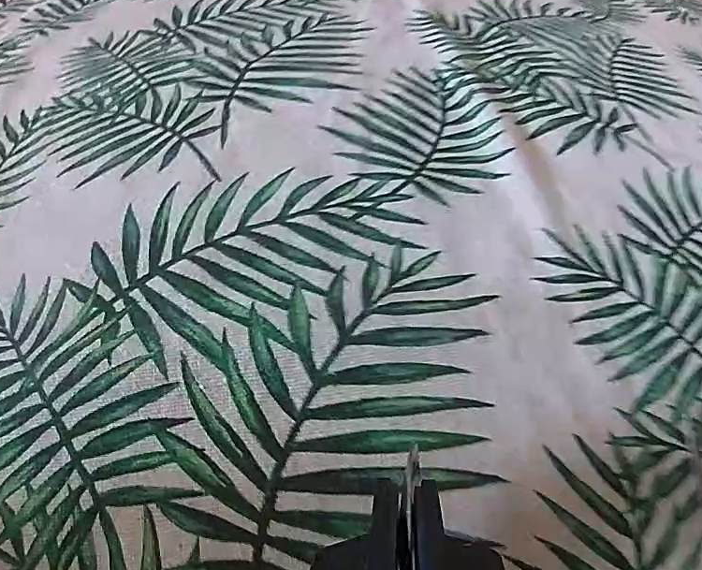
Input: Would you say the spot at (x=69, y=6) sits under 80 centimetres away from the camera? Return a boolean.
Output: True
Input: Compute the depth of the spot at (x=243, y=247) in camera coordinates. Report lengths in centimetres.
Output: The spot at (x=243, y=247) sits about 19.5 centimetres away.
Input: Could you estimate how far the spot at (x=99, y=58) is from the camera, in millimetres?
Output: 294 millimetres, roughly.
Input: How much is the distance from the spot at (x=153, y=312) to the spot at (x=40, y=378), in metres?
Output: Best guess: 0.042 metres.
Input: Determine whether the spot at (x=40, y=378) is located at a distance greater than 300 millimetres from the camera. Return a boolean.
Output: False
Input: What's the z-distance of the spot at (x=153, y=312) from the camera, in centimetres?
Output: Roughly 17.5 centimetres from the viewpoint.
